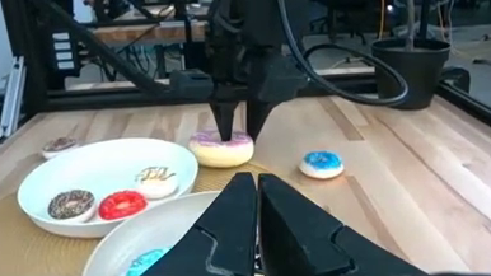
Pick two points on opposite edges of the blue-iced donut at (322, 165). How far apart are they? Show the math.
Physical span ≈ 4.9 cm
Edge pixels: (299, 165), (342, 165)
Apparent span = 342 − 299 = 43 px
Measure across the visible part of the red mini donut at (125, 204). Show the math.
Physical span ≈ 4.5 cm
Edge pixels: (98, 210), (144, 199)
Apparent span = √((144 − 98)² + (210 − 199)²) = 47 px
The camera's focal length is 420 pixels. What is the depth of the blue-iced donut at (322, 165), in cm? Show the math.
Distance = focal length × physical span / apparent span = 420 × 4.9 / 43 = 47.9 cm
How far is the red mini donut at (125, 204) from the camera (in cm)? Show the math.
Distance = focal length × physical span / apparent span = 420 × 4.5 / 47 = 40.2 cm
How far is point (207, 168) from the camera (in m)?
0.516
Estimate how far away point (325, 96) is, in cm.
76.1
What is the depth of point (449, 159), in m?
0.500
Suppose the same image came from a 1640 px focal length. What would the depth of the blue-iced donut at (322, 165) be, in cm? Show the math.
Distance = focal length × physical span / apparent span = 1640 × 4.9 / 43 = 186.9 cm
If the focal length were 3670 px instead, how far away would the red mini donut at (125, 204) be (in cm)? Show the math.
Distance = focal length × physical span / apparent span = 3670 × 4.5 / 47 = 351.4 cm
